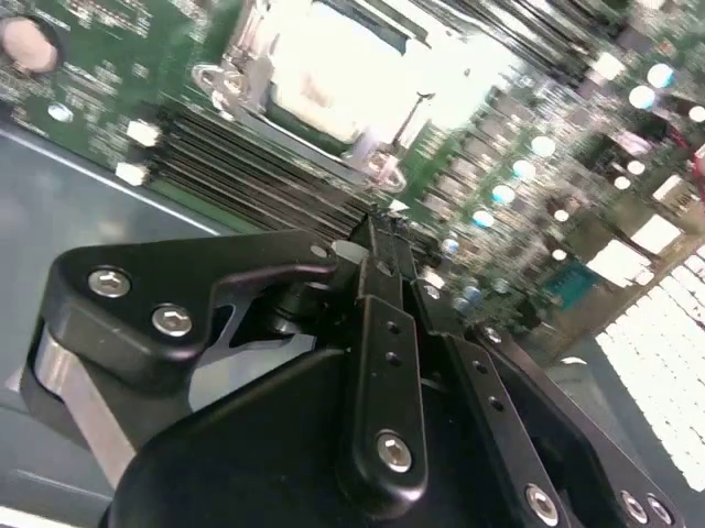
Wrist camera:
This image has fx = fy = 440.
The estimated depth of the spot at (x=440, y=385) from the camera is 9 cm.
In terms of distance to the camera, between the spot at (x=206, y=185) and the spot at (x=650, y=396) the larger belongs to the spot at (x=206, y=185).
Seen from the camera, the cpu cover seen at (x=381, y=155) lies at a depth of 19 cm.
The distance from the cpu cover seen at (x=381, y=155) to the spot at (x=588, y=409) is 14 cm.
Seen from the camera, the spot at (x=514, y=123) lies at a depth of 19 cm.
